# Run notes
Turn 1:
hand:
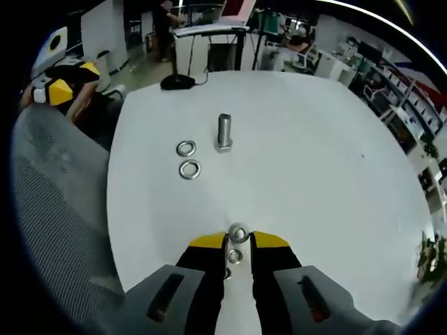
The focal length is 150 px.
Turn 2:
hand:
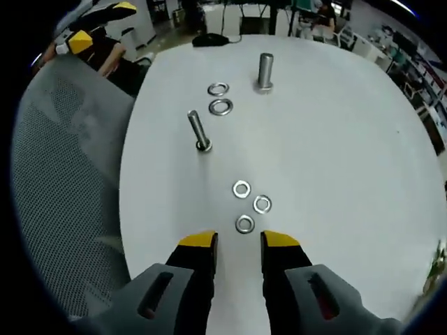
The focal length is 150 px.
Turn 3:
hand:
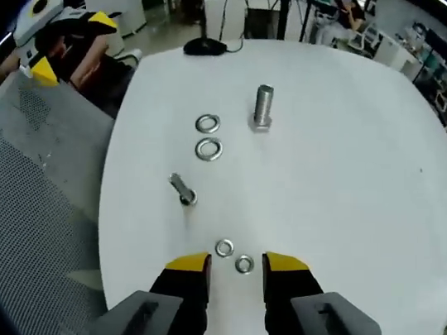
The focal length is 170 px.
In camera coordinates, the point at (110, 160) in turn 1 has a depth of 22 cm.
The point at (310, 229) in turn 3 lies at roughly 17 cm from the camera.
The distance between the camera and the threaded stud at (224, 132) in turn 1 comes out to 23 cm.
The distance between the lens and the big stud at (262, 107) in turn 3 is 20 cm.
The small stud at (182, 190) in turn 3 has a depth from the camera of 16 cm.
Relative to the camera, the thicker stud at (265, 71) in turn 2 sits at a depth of 18 cm.
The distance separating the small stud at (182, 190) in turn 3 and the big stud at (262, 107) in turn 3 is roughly 14 cm.
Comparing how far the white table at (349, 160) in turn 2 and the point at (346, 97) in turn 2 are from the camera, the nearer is the white table at (349, 160) in turn 2.
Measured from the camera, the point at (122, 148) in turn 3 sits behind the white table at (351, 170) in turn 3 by 4 cm.
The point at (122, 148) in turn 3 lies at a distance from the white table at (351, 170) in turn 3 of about 35 cm.
